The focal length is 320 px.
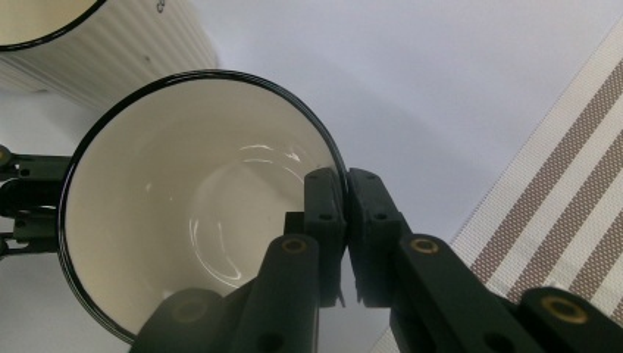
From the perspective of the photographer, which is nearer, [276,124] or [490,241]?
[276,124]

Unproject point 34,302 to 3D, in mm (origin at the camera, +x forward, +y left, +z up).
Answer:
(192, 167, -76)

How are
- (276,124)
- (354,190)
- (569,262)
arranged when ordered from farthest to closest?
(569,262) → (276,124) → (354,190)

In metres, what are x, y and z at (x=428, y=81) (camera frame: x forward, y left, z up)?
(0.204, -0.075, 0.061)

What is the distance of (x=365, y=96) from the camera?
0.674ft

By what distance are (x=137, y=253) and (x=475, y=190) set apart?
17.5 centimetres

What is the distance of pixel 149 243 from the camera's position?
0.370 feet

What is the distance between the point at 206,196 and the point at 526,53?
21.4 centimetres

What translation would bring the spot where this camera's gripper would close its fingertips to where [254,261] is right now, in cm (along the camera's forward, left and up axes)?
(5.2, 3.8, -3.7)

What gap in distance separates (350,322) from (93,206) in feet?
0.457

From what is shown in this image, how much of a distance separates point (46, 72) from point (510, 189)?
0.239 m

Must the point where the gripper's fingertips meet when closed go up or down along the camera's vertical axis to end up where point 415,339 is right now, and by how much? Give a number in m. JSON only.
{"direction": "down", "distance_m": 0.027}

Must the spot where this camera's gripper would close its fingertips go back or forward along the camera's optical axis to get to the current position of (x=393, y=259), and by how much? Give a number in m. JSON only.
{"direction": "back", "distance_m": 0.038}

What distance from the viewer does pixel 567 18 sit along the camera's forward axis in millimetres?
207

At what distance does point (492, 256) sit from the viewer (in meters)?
0.177

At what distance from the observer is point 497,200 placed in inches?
7.23

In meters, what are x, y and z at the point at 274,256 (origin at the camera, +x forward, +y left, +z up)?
(0.066, 0.008, -0.017)

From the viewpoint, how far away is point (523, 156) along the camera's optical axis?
188 millimetres

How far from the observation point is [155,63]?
156 mm

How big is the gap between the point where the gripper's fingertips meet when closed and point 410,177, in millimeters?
94

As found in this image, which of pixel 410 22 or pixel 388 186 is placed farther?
pixel 410 22

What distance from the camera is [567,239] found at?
17.6 centimetres

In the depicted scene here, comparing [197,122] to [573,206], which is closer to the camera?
[197,122]

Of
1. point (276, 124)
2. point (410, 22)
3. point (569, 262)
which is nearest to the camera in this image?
point (276, 124)

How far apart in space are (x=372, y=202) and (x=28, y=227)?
0.132 meters

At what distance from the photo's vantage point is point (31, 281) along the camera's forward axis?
0.639ft

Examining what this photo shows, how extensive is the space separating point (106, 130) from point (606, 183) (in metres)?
0.244
